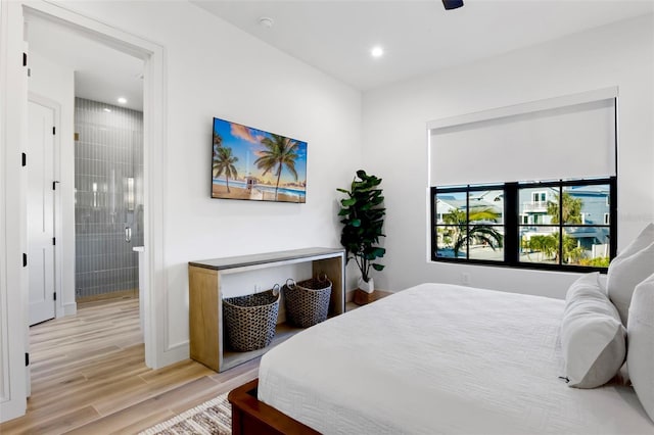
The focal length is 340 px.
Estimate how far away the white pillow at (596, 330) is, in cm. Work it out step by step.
Edges: (593, 272), (592, 388)
Actual size: about 34.7 cm
Size in the image = sqrt((593 - 592)^2 + (388 - 272)^2) = 116 px
Depth = focal length * actual size / size in the image = 340 * 34.7 / 116 = 101.7 cm
